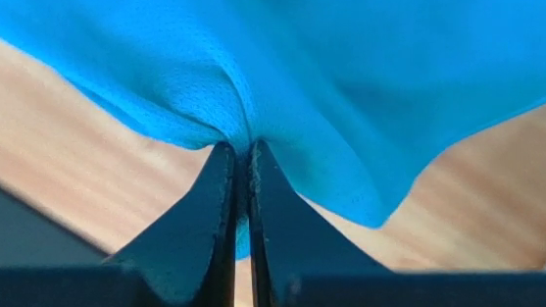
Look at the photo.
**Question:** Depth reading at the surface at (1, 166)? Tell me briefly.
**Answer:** That's 26.5 cm.

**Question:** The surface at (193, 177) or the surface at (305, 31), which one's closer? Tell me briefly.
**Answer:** The surface at (305, 31), it seems.

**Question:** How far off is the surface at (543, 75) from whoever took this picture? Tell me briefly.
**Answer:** About 23.7 cm from the camera.

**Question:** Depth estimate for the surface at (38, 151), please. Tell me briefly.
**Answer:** About 26.1 cm.

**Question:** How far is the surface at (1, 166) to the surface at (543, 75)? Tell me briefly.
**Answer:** About 22.0 cm.

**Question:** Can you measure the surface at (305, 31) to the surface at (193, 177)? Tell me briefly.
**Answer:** Somewhere around 7.9 cm.

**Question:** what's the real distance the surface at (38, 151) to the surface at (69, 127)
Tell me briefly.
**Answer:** Roughly 1.8 cm in a straight line.

